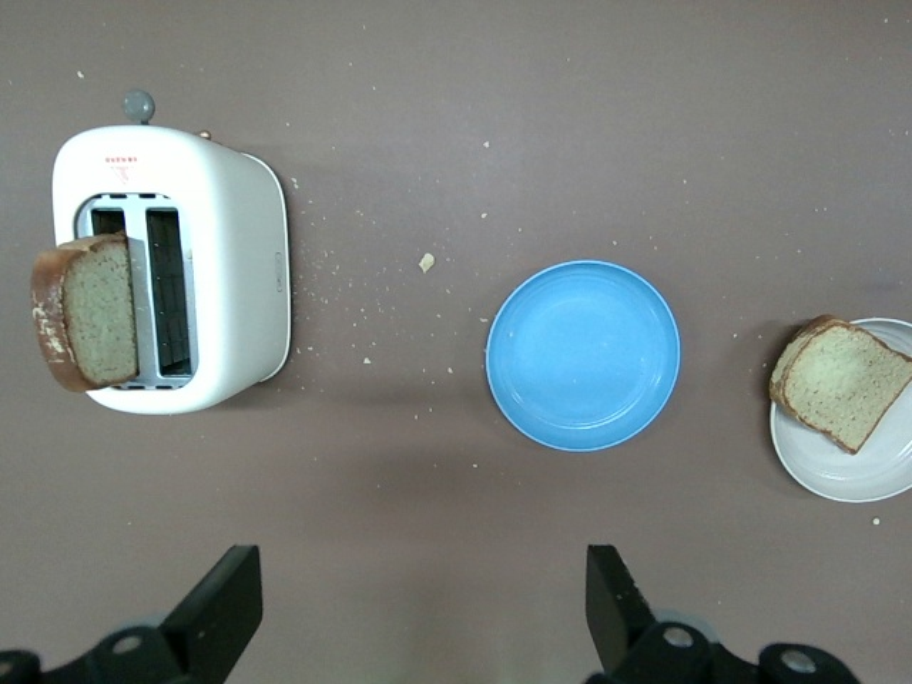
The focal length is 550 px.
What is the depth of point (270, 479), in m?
0.611
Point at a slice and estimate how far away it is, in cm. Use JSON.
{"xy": [80, 278], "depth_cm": 36.4}
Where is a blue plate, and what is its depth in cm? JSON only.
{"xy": [584, 341], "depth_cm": 57.8}
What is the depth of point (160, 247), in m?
0.426
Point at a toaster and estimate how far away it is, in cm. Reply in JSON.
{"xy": [197, 205], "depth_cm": 40.8}
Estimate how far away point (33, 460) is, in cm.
60.9
